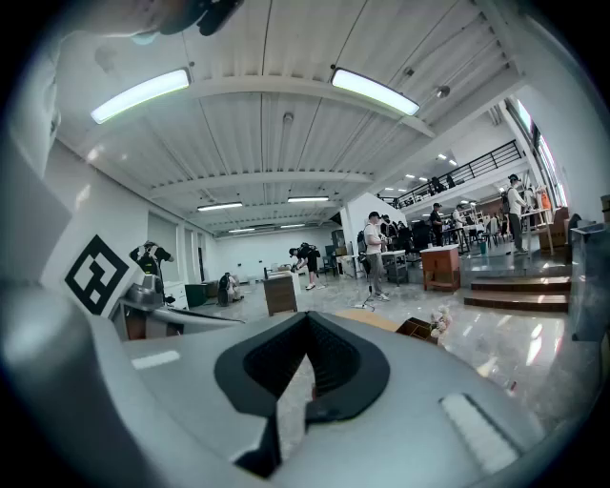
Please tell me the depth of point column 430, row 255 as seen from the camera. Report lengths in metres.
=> 2.039 metres
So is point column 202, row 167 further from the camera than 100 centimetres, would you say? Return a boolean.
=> true
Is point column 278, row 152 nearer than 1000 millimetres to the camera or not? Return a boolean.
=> false
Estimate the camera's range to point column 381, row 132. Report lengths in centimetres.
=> 191.9 centimetres
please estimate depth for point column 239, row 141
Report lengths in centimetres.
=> 183.9 centimetres
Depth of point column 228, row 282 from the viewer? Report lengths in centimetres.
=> 344.8 centimetres
